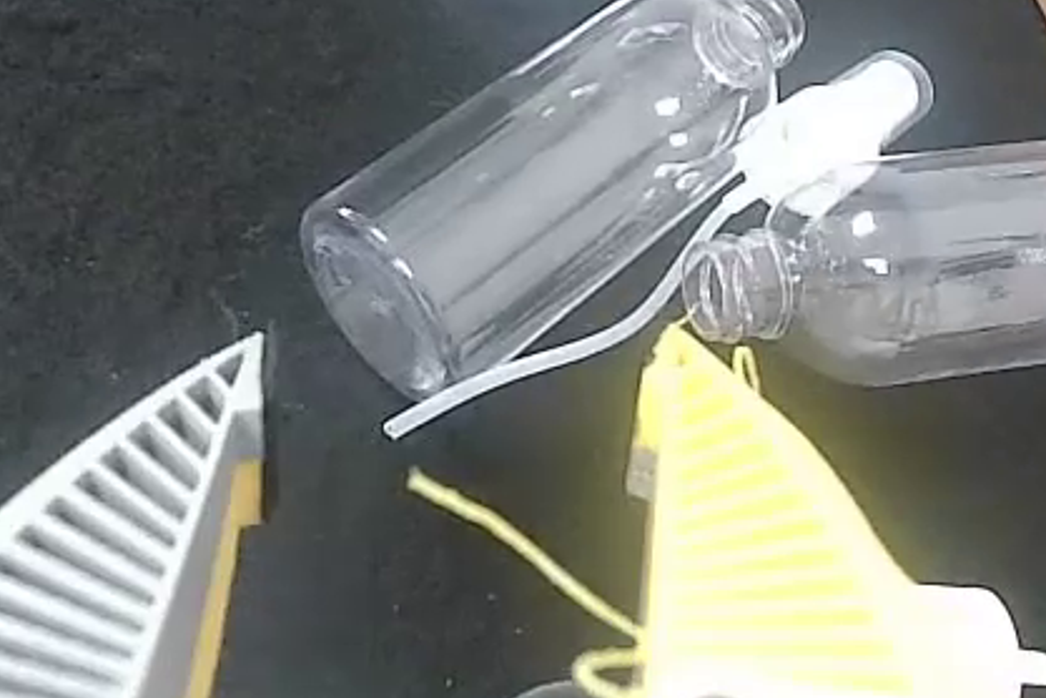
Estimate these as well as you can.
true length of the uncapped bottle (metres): 0.11
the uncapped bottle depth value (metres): 0.19
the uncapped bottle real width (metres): 0.04
